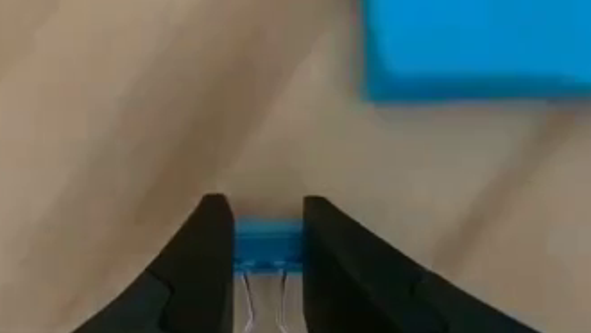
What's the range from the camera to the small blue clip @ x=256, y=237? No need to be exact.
About 11 centimetres.

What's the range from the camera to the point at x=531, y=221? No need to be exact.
About 12 centimetres.

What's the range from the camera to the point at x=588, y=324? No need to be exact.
About 12 centimetres.

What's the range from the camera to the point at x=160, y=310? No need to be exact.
About 6 centimetres.

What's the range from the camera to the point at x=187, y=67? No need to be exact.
About 11 centimetres.

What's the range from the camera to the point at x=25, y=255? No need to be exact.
About 11 centimetres.

